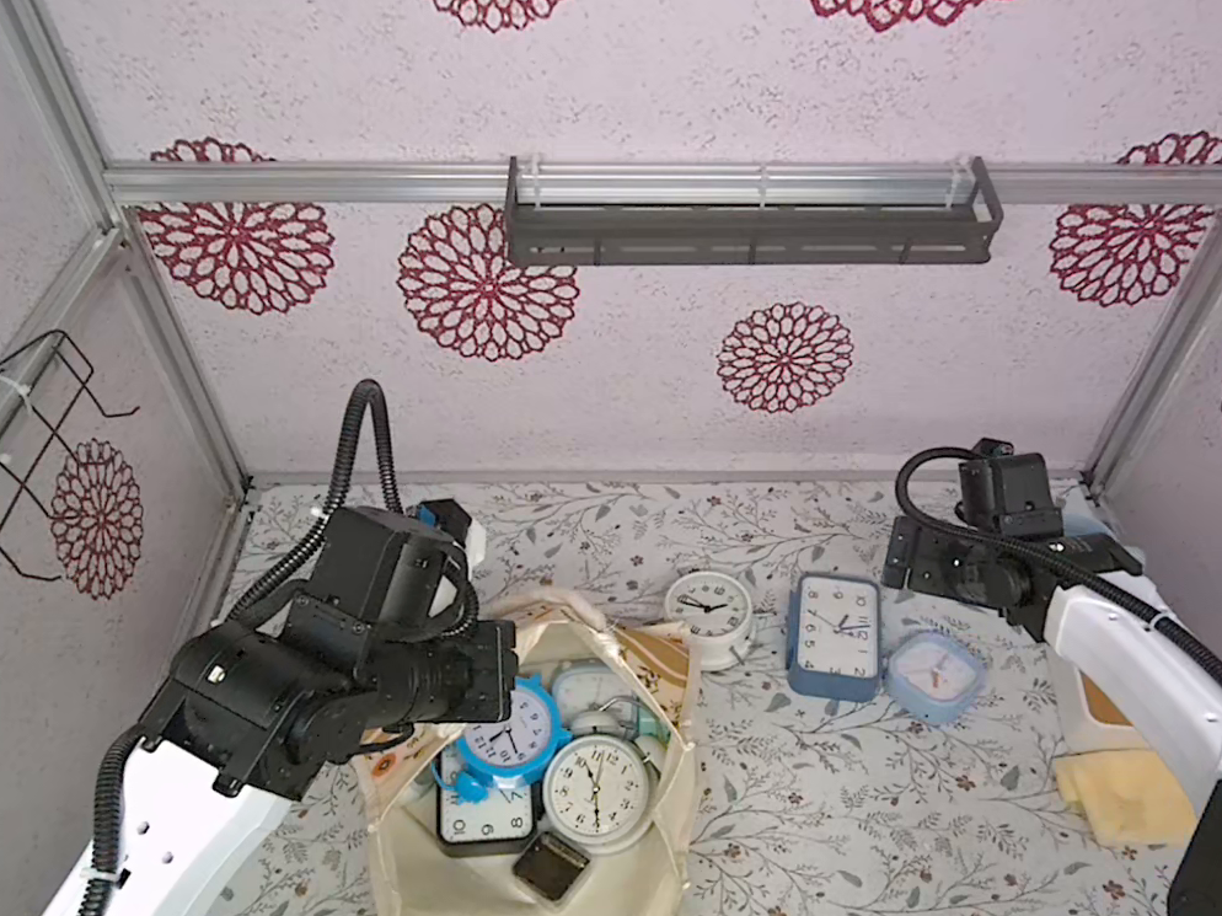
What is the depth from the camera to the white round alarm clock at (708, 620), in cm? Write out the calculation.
Edge pixels: (708, 571), (708, 668)
Real span ≈ 11.4 cm
Apparent span = 668 - 571 = 97 px
Focal length ≈ 910 px
Distance = focal length × real span / apparent span = 910 × 11.4 / 97 = 106.9 cm
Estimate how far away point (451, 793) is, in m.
0.888
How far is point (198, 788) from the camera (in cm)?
41.6
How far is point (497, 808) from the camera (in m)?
0.895
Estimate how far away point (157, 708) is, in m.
0.430
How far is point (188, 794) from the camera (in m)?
0.417
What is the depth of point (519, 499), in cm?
121.7
